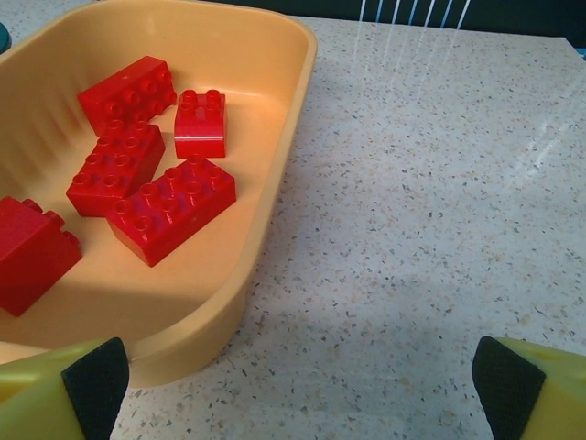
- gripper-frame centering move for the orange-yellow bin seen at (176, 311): left 0.058 m; down 0.040 m
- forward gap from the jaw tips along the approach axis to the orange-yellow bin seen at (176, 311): 0.066 m
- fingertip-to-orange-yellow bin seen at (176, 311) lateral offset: left 0.058 m
